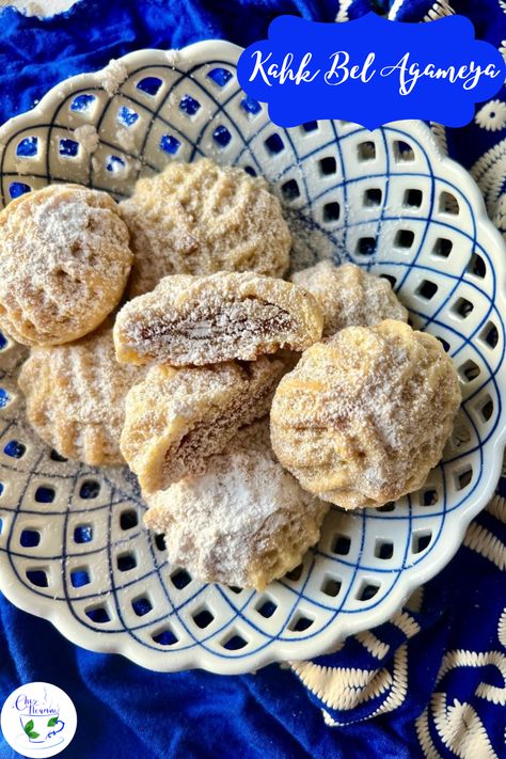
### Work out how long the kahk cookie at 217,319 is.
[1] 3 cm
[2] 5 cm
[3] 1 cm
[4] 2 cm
2

